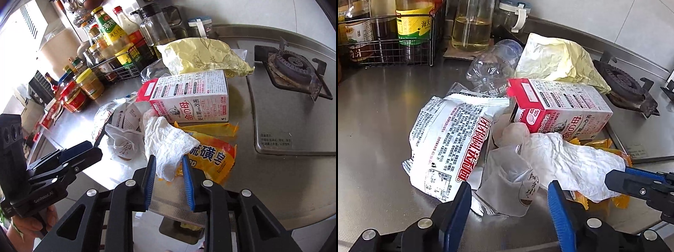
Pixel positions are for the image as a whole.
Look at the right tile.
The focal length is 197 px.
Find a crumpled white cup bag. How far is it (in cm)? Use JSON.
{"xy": [511, 183], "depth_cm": 15.0}
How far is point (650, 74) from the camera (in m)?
0.695
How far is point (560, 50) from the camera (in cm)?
22.7
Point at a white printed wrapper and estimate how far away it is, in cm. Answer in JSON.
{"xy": [450, 148], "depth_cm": 14.0}
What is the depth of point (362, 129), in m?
0.195
